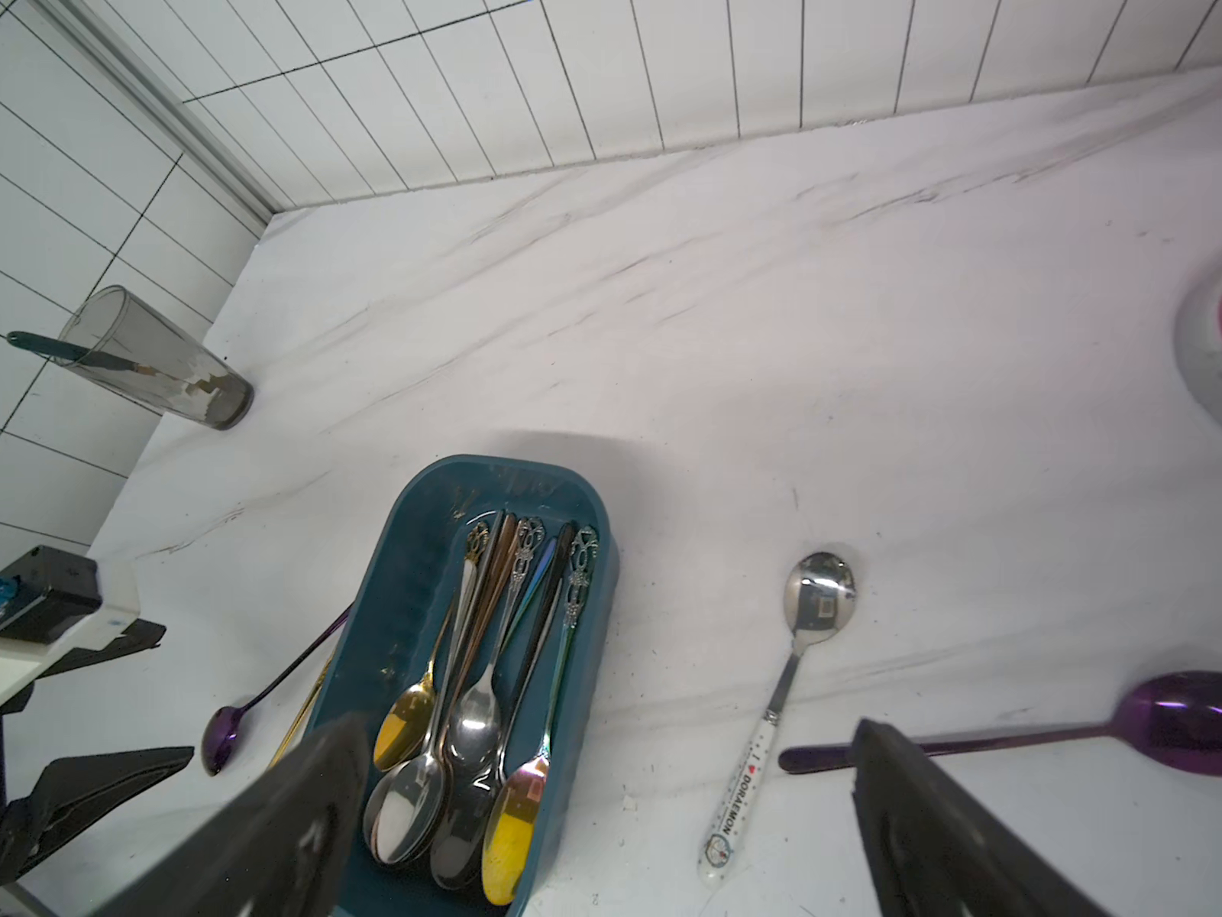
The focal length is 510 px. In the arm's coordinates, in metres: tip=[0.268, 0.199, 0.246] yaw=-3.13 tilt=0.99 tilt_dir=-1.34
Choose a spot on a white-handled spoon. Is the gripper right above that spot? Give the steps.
White-handled spoon: pixel (758, 746)
Going straight down, the gripper lands at: (733, 755)
Error right in the image ≈ 0.015 m
Error up in the image ≈ 0.004 m
Image right, in the arm's axes = (cos(yaw), sin(yaw)) = (cos(-3.13), sin(-3.13)) = (-1.000, -0.012)
Image up, in the arm's axes = (-sin(yaw), cos(yaw)) = (0.012, -1.000)
Move = error right × image right + error up × image up = 0.015 × (-1.000, -0.012) + 0.004 × (0.012, -1.000) = (-0.015, -0.004) m
Goal = tip + move = (0.268, 0.199) + (-0.015, -0.004) = (0.253, 0.195) m
Distance to move = √((-0.015)² + (-0.004)²) = 0.016 m
Lined up (within 0.02 m)? 0.016 < 0.02, so yes
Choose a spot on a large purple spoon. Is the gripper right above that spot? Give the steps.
Large purple spoon: pixel (1200, 723)
Going straight down, the gripper lands at: (733, 755)
Error right in the image ≈ 0.201 m
Error up in the image ≈ 0.014 m
Image right, in the arm's axes = (cos(yaw), sin(yaw)) = (cos(-3.13), sin(-3.13)) = (-1.000, -0.012)
Image up, in the arm's axes = (-sin(yaw), cos(yaw)) = (0.012, -1.000)
Move = error right × image right + error up × image up = 0.201 × (-1.000, -0.012) + 0.014 × (0.012, -1.000) = (-0.201, -0.016) m
Goal = tip + move = (0.268, 0.199) + (-0.201, -0.016) = (0.067, 0.183) m
Distance to move = √((-0.201)² + (-0.016)²) = 0.202 m
Lined up (within 0.02 m)? 0.202 ≥ 0.02, so no
